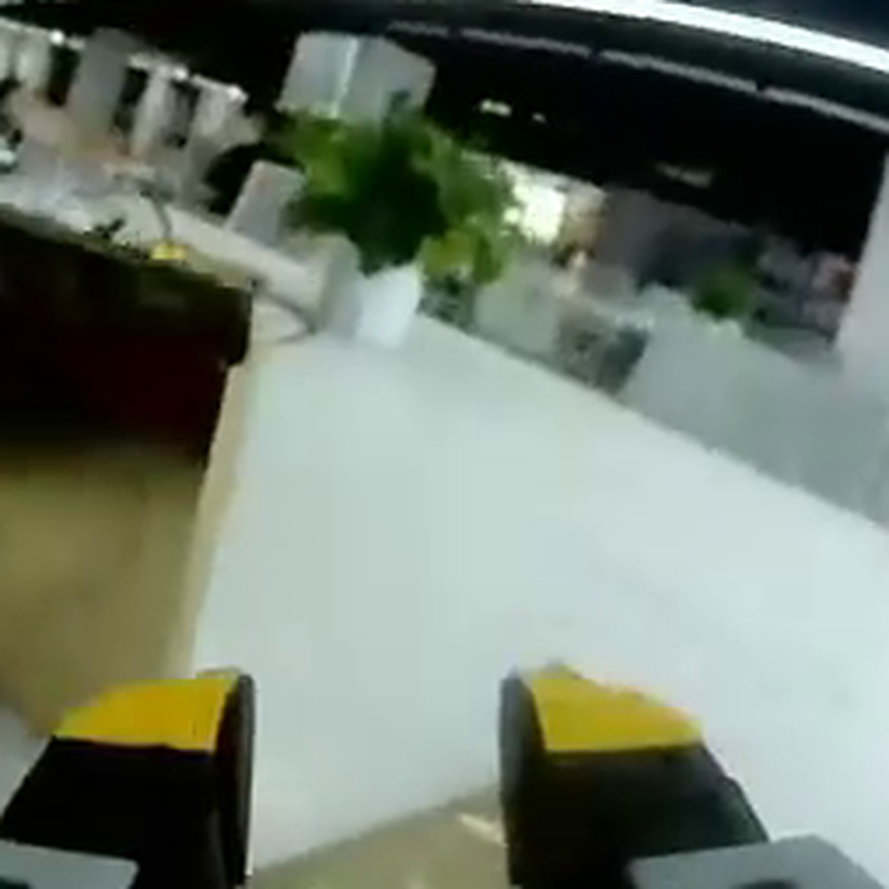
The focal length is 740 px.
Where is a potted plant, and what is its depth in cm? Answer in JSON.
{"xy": [397, 187], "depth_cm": 93.1}
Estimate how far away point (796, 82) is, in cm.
458.5
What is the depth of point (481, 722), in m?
0.310
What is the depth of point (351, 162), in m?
0.926
